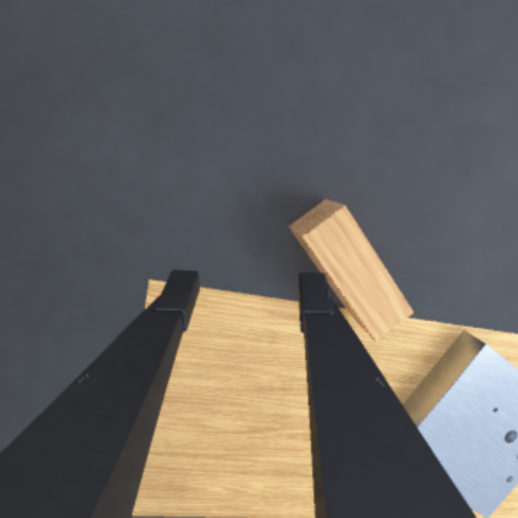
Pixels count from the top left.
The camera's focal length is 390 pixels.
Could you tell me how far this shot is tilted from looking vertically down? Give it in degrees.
approximately 15 deg
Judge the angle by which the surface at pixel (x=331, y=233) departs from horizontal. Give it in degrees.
approximately 0 deg
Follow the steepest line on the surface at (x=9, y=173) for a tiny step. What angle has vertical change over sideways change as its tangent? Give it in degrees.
approximately 0 deg
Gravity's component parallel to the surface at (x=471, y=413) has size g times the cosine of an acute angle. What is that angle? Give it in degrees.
approximately 90 deg
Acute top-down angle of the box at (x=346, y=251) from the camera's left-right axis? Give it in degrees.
approximately 54 deg
